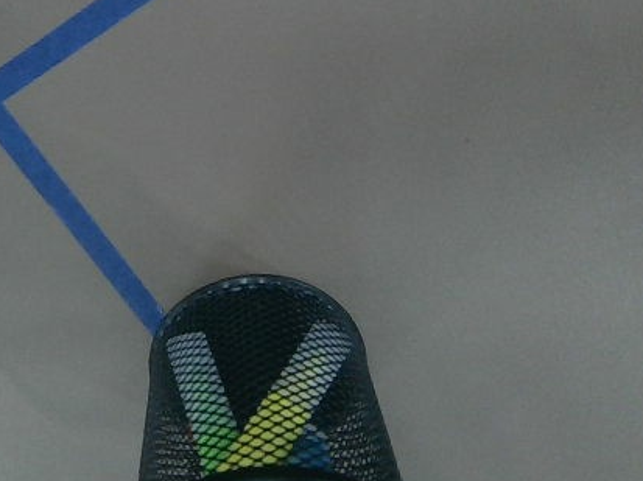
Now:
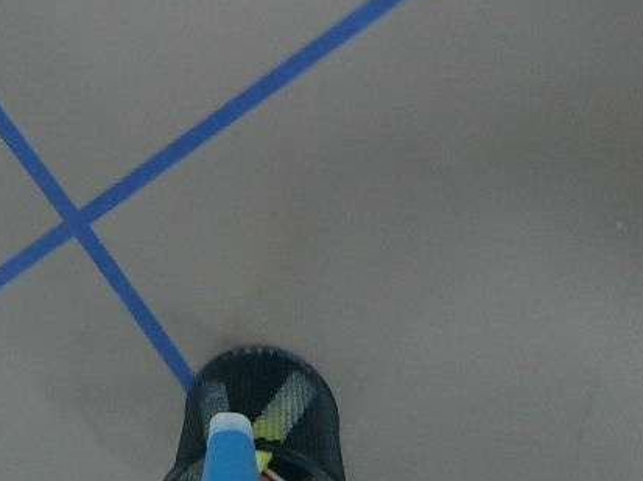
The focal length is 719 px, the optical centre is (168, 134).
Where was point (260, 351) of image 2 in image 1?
[263, 283]
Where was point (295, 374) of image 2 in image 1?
[319, 325]
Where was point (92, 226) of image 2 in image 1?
[6, 104]
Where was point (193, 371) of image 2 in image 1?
[163, 308]
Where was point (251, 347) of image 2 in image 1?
[250, 278]
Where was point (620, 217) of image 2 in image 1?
out of view
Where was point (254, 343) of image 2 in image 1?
[255, 272]
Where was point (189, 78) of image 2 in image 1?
out of view
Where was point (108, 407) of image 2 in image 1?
[39, 355]
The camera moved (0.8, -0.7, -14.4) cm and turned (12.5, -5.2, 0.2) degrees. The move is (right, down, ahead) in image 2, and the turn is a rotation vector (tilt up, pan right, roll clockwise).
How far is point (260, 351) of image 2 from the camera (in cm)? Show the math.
Match in image 1: (263, 283)
Lens distortion: small
With the camera's turn undone = (263, 283) rotated by (-12.5, 5.2, -0.2) degrees = (341, 461)
Disparity in y = 461 - 351 = 110 px
Pixels from centre = 461 - 134 = 327 px
Depth = (focal length · move down - pixels from centre · move ahead) / disparity = (719 · (-0.7) - 327 · (-14.4)) / 110 = (-503.3 - (-4708.8)) / 110 = 4205.5 / 110 = 38.2 cm
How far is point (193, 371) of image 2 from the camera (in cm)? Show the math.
Match in image 1: (163, 308)
Lens distortion: small
With the camera's turn undone = (163, 308) rotated by (-12.5, 5.2, -0.2) degrees = (232, 487)
Disparity in y = 487 - 371 = 116 px
Pixels from centre = 487 - 134 = 353 px
Depth = (focal length · move down - pixels from centre · move ahead) / disparity = (719 · (-0.7) - 353 · (-14.4)) / 116 = (-503.3 - (-5083.2)) / 116 = 4579.9 / 116 = 39.5 cm
